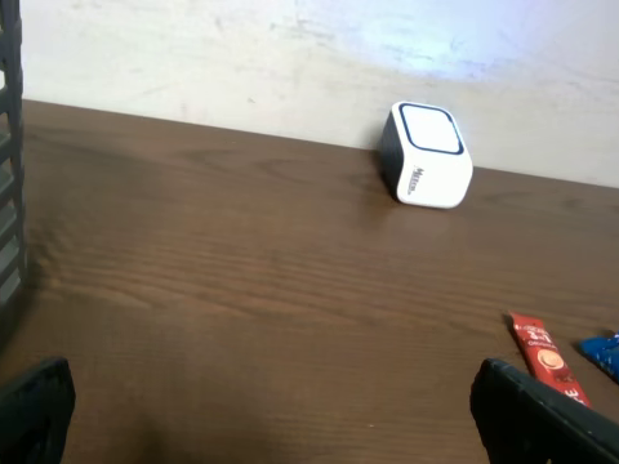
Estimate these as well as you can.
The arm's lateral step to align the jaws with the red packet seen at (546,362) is 20.8 centimeters right.
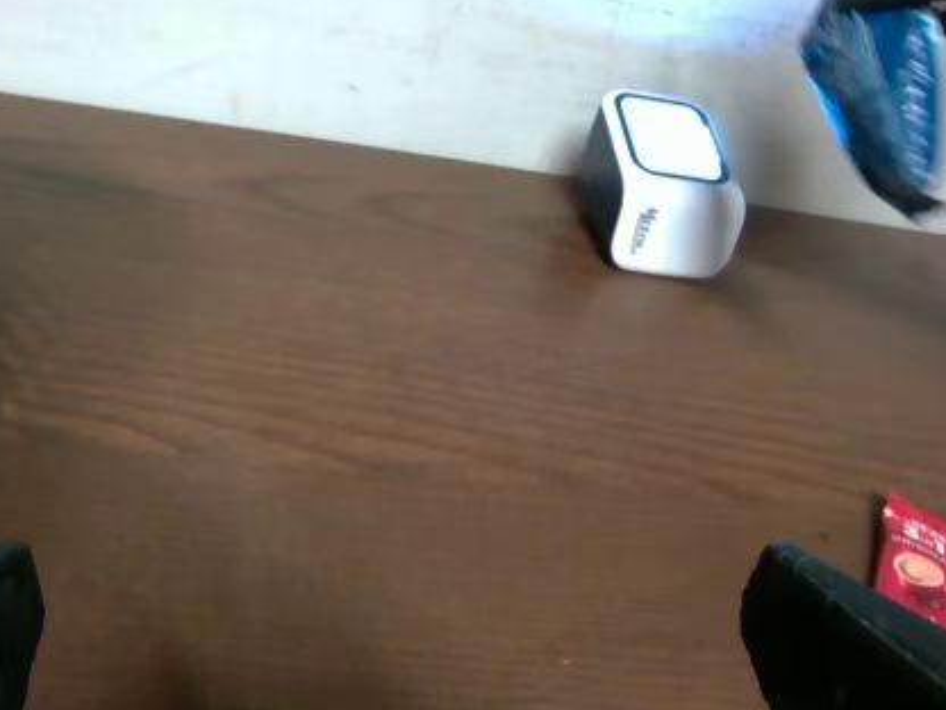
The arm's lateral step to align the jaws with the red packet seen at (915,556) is 23.7 centimeters right.
